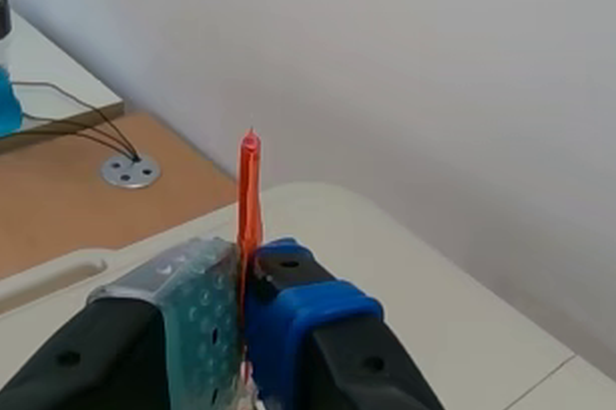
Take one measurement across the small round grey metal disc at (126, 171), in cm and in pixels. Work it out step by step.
Real size ≈ 7.7 cm
Endpoints: (101, 168), (158, 175)
Apparent size = √((158 - 101)² + (175 - 168)²) = 57 px
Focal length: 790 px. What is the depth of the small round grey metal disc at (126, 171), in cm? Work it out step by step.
Depth = focal length · real size / apparent size = 790 · 7.7 / 57 = 106.7 cm
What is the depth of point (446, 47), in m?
0.720
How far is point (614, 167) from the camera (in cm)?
64.4
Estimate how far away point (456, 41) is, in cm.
70.9
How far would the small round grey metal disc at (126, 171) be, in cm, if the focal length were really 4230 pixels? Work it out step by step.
Depth = focal length · real size / apparent size = 4230 · 7.7 / 57 = 571.4 cm
